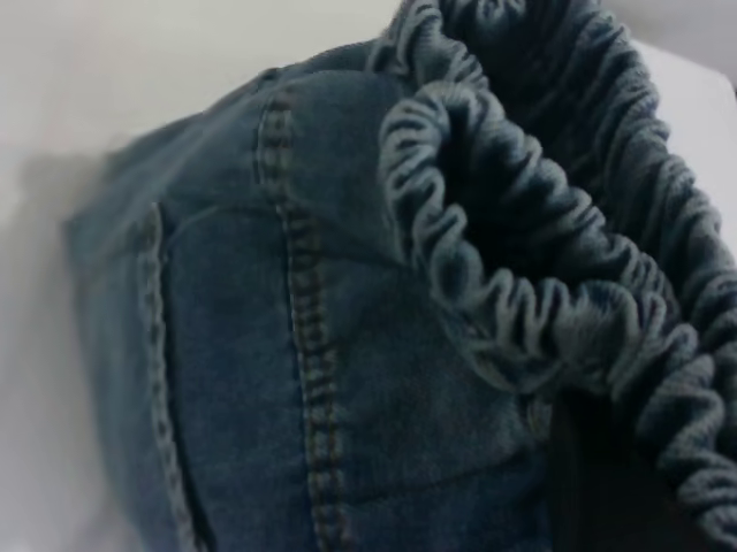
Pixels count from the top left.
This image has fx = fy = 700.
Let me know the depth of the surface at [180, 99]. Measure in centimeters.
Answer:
~37.2 centimeters
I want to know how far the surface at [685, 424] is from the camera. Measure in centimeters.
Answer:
~11.2 centimeters
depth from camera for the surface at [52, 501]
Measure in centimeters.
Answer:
~29.8 centimeters
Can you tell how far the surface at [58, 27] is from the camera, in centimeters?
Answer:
~33.7 centimeters
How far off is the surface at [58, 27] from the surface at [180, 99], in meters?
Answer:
~0.064 meters
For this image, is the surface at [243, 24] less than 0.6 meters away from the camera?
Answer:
yep
